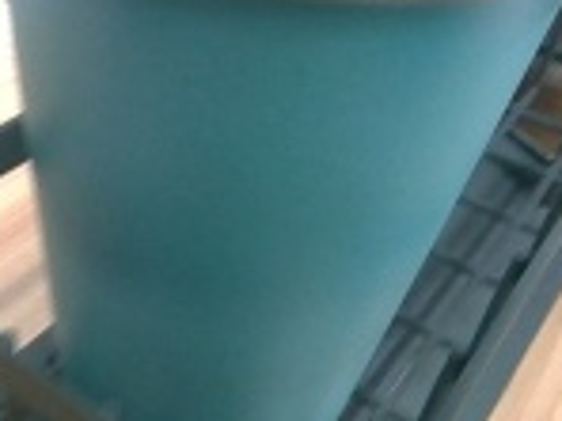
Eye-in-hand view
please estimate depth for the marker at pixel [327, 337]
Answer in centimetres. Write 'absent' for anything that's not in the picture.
absent

How far away does the teal cup at pixel [256, 138] sit from the point where this was shot? Answer in centimetres. Write 'absent' for anything that's not in the picture.
About 9.5 centimeters.

